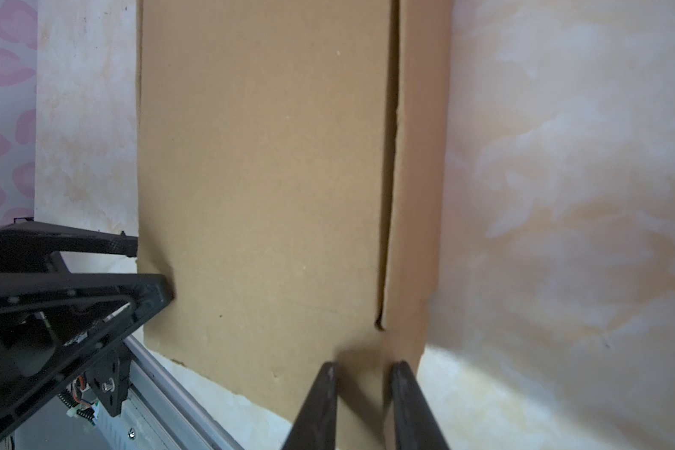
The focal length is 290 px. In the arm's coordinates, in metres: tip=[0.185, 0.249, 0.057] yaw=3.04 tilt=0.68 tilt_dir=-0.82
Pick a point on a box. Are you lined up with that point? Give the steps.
Box: pixel (296, 54)
Where the gripper would land if lowered straight down: (360, 378)
Offset right in the image ≈ -0.023 m
Offset up in the image ≈ 0.102 m
Image right, in the arm's axes = (cos(yaw), sin(yaw)) = (cos(3.04), sin(3.04)) = (-0.995, 0.101)
Image up, in the arm's axes = (-sin(yaw), cos(yaw)) = (-0.101, -0.995)
Move = offset right · image right + offset up · image up = -0.023 · (-0.995, 0.101) + 0.102 · (-0.101, -0.995) = (0.013, -0.104) m
Target = tip + move = (0.185, 0.249) + (0.013, -0.104) = (0.198, 0.145) m
Distance to move = √(0.013² + (-0.104)²) = 0.105 m
Lined up (within 0.02 m)? 0.105 ≥ 0.02, so no
